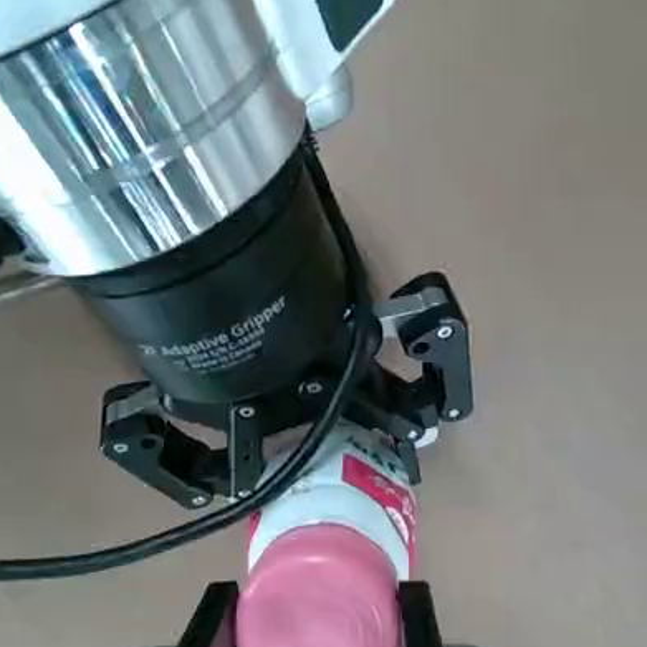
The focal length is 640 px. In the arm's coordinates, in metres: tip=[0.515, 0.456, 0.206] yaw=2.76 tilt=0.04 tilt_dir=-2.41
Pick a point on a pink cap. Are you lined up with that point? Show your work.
Pink cap: pixel (318, 631)
Spot straight below the gripper: (322, 607)
Error right in the picture ≈ -0.001 m
Error up in the picture ≈ -0.001 m
Picture right, in the arm's axes = (cos(yaw), sin(yaw)) = (cos(2.76), sin(2.76)) = (-0.928, 0.372)
Picture up, in the arm's axes = (-sin(yaw), cos(yaw)) = (-0.372, -0.928)
Move = error right × picture right + error up × picture up = -0.001 × (-0.928, 0.372) + (-0.001) × (-0.372, -0.928) = (0.001, 0.001) m
Goal = tip + move = (0.515, 0.456) + (0.001, 0.001) = (0.516, 0.457) m
Distance to move = √(0.001² + 0.001²) = 0.001 m
Lined up (within 0.02 m)? 0.001 < 0.02, so yes
